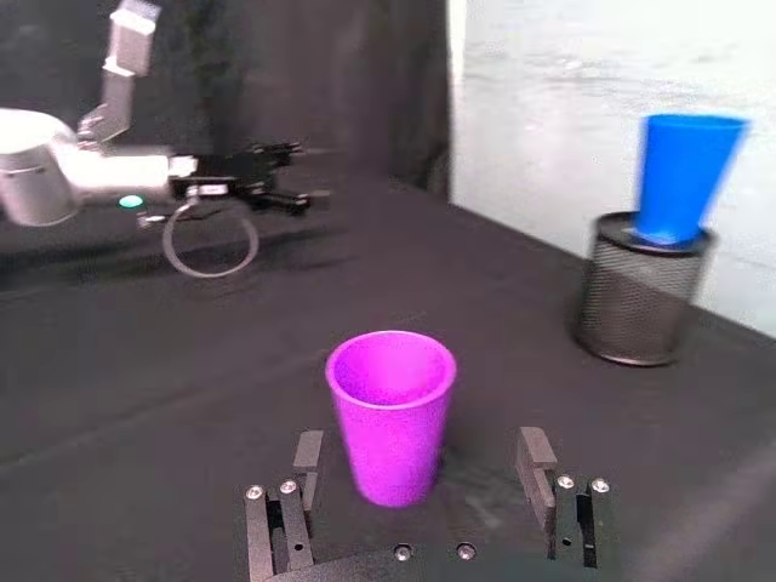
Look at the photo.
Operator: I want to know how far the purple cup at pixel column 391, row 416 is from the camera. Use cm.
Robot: Approximately 21.2 centimeters.
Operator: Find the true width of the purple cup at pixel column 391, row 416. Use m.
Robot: Approximately 0.056 meters.
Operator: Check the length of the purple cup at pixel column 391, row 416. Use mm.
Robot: Approximately 95 millimeters.
